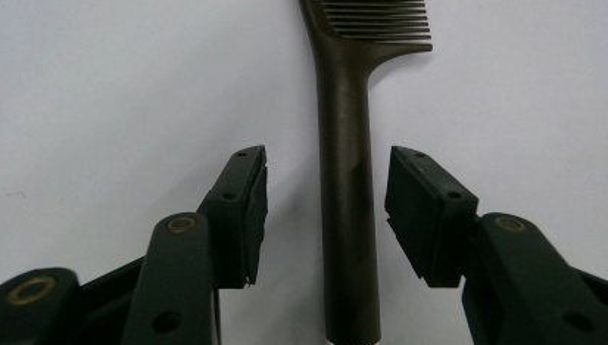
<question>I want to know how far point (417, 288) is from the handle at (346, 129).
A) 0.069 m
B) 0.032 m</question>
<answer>A</answer>
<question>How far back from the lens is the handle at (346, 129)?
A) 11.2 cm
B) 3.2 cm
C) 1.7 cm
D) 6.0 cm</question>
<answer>A</answer>
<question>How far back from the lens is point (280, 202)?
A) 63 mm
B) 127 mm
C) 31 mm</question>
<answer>B</answer>
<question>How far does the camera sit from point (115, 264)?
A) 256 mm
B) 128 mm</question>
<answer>B</answer>
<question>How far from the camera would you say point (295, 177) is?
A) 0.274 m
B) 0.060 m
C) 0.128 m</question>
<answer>C</answer>
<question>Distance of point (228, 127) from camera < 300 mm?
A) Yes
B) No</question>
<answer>A</answer>
